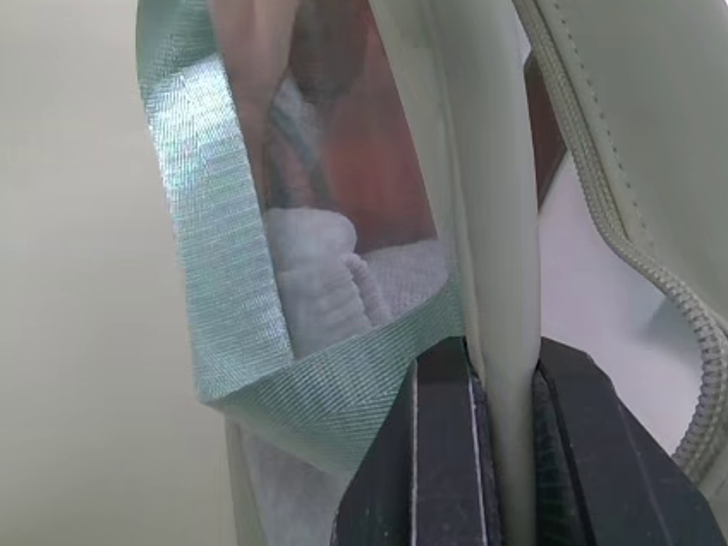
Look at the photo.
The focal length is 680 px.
From the viewpoint of this photo, the spot at (x=473, y=342) is 8.0 centimetres away.
distance from the spot at (x=491, y=172) to the spot at (x=378, y=440) is roughly 3.6 centimetres
Between the spot at (x=395, y=18) and the spot at (x=378, y=440), the one that lies farther from the camera is the spot at (x=395, y=18).
From the viewpoint of this photo, the spot at (x=491, y=172) is 8.4 centimetres away.
The camera's distance to the spot at (x=455, y=91) comes out to 8.7 centimetres.
